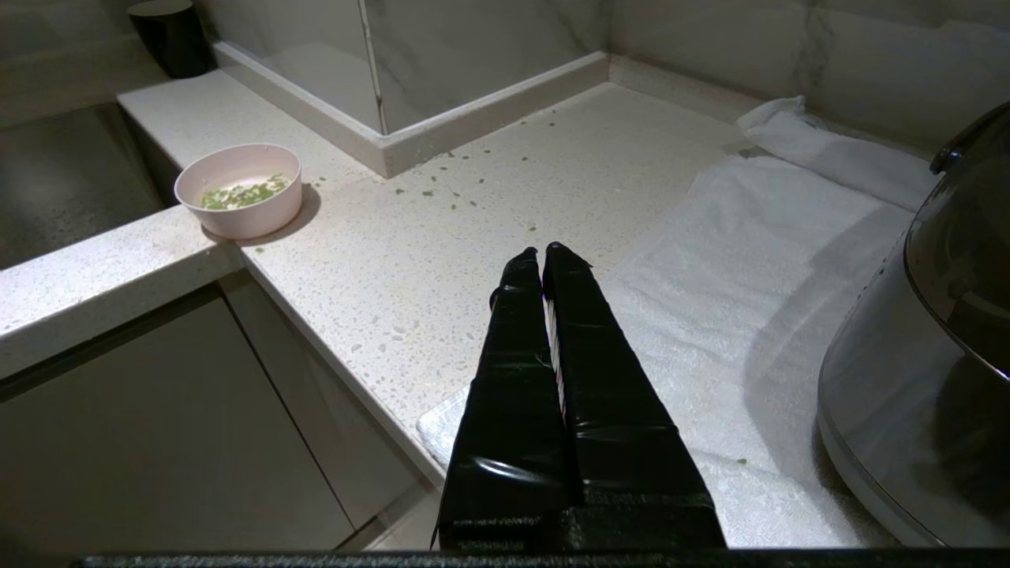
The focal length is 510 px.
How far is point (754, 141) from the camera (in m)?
0.585
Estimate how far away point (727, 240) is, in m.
0.487
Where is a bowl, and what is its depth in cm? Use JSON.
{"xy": [243, 164], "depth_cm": 54.9}
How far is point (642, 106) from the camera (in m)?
0.718
